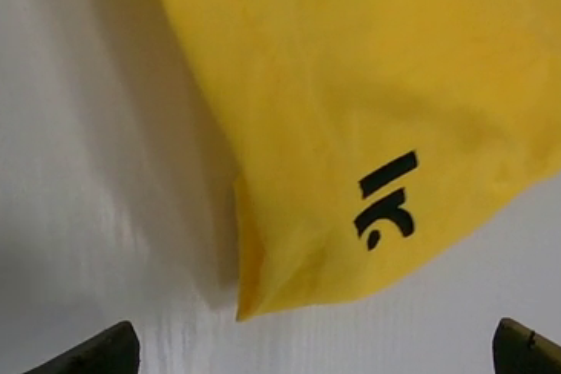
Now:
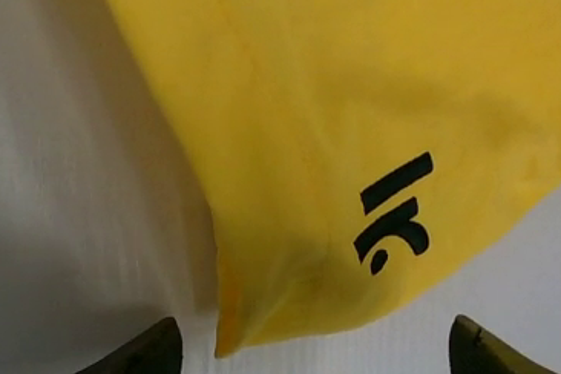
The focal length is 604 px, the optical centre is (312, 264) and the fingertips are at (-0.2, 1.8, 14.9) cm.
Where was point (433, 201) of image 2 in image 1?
[418, 192]
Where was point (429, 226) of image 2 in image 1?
[415, 213]
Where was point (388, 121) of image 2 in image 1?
[384, 124]
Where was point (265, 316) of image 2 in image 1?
[280, 284]
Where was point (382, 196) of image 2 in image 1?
[376, 185]
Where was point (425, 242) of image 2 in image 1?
[411, 227]
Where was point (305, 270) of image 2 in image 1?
[314, 243]
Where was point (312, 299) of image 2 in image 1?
[318, 270]
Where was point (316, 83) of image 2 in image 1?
[325, 91]
